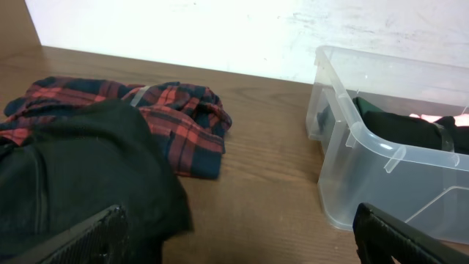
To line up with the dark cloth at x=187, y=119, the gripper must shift left.
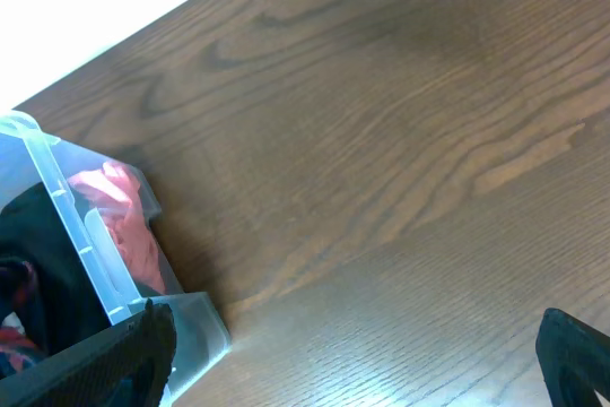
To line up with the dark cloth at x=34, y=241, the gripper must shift left.
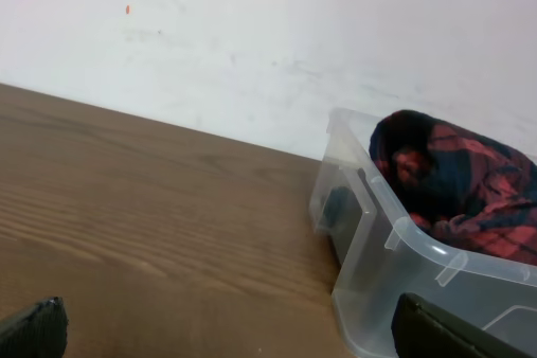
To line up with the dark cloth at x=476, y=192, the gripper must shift right.
